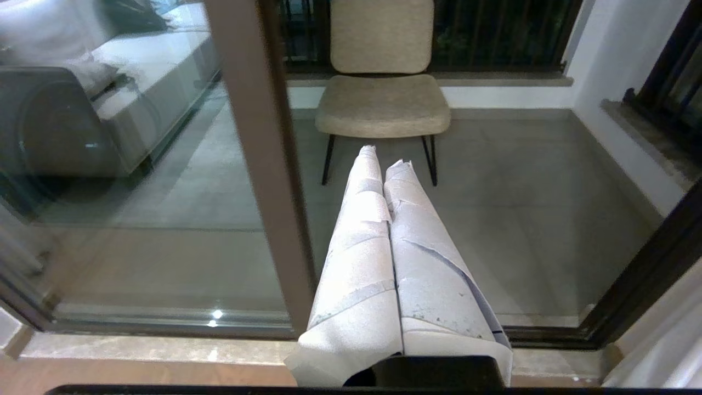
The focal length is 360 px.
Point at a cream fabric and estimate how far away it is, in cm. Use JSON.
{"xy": [371, 107], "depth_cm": 175.4}
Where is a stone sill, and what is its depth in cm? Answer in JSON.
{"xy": [496, 78], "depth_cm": 219.8}
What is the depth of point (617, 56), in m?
1.92
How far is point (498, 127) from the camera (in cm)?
220.8
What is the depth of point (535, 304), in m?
1.40
